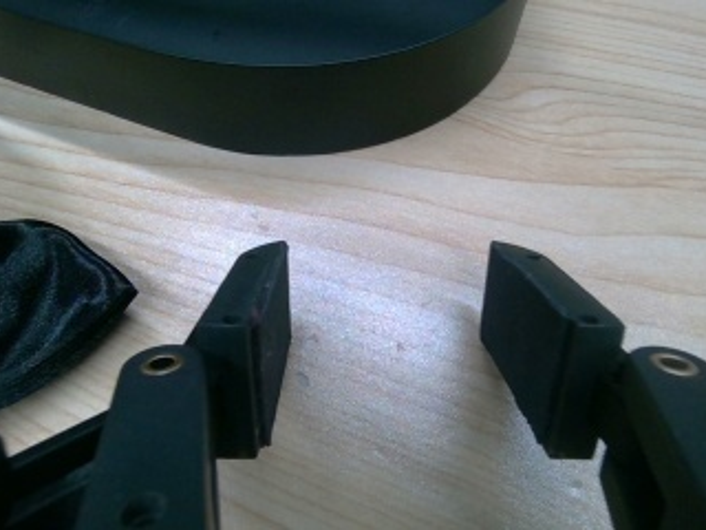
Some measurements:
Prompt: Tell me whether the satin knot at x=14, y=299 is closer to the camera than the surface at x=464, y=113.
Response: Yep

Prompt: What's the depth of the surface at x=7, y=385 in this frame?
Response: 9.5 centimetres

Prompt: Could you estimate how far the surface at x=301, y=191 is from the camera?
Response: 13.1 centimetres

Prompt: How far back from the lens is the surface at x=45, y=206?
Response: 12.7 centimetres

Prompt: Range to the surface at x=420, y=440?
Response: 9.9 centimetres

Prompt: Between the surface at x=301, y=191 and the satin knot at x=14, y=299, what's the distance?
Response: 7.1 centimetres

